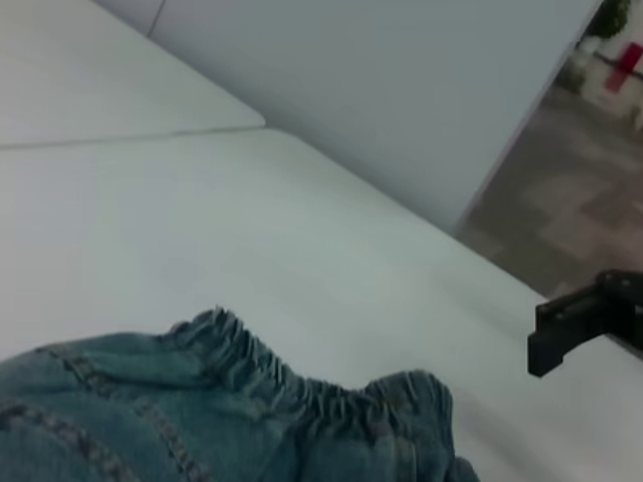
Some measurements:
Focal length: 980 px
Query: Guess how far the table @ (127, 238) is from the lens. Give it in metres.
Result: 0.576 metres.
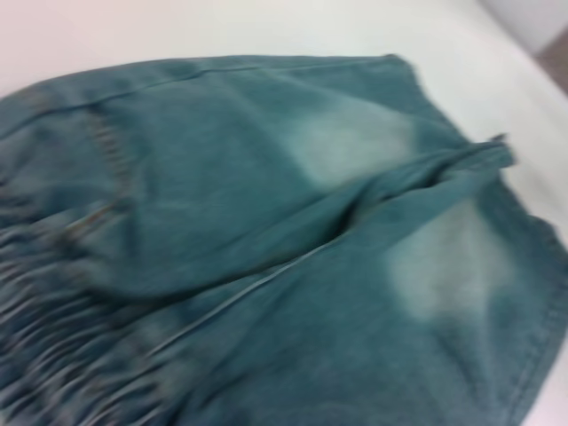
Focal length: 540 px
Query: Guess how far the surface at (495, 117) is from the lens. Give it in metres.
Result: 0.649 metres.
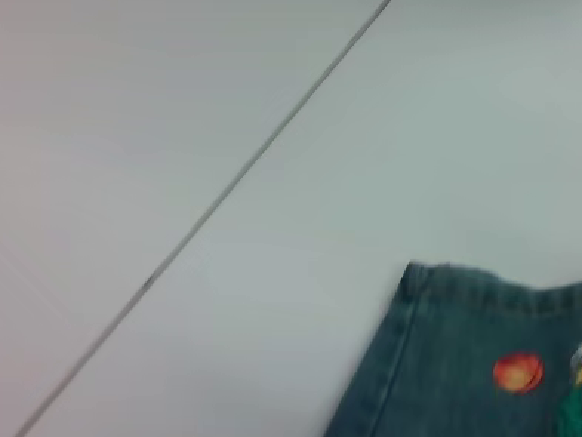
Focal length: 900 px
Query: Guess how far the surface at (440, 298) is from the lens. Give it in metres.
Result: 0.524 metres.
